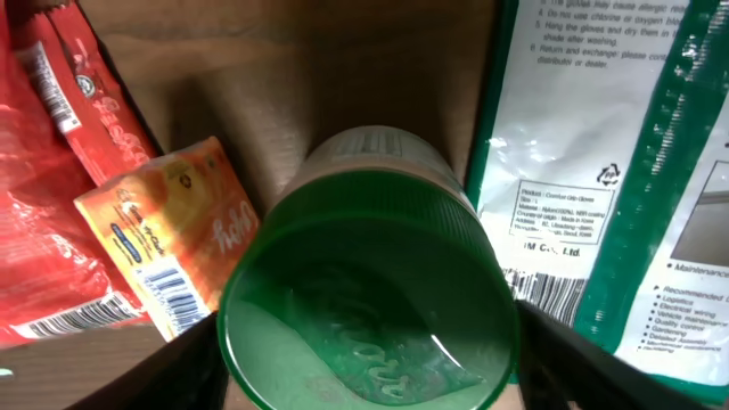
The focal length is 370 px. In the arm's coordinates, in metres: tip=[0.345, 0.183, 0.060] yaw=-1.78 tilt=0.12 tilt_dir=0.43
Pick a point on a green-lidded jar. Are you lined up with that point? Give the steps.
Green-lidded jar: at (368, 317)
Where the gripper would land: (360, 339)
Offset right in the image ≈ 0.003 m
Offset up in the image ≈ 0.016 m
Image right, in the arm's axes = (cos(yaw), sin(yaw)) = (cos(-1.78), sin(-1.78)) = (-0.208, -0.978)
Image up, in the arm's axes = (-sin(yaw), cos(yaw)) = (0.978, -0.208)
Move = offset right × image right + offset up × image up = 0.003 × (-0.208, -0.978) + 0.016 × (0.978, -0.208) = (0.015, -0.006) m
Target = tip + move = (0.345, 0.183) + (0.015, -0.006) = (0.360, 0.177) m
Distance to move = √(0.015² + (-0.006)²) = 0.016 m
Lined up (within 0.02 m)? 0.016 < 0.02, so yes
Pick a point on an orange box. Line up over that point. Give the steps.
Orange box: at (171, 216)
Where the gripper would land: (360, 339)
Offset right in the image ≈ -0.059 m
Offset up in the image ≈ 0.023 m
Image right, in the arm's axes = (cos(yaw), sin(yaw)) = (cos(-1.78), sin(-1.78)) = (-0.208, -0.978)
Image up, in the arm's axes = (-sin(yaw), cos(yaw)) = (0.978, -0.208)
Move = offset right × image right + offset up × image up = -0.059 × (-0.208, -0.978) + 0.023 × (0.978, -0.208) = (0.035, 0.053) m
Target = tip + move = (0.345, 0.183) + (0.035, 0.053) = (0.380, 0.236) m
Distance to move = √(0.035² + 0.053²) = 0.064 m
Lined up before moving (within 0.02 m)? 0.064 ≥ 0.02, so no
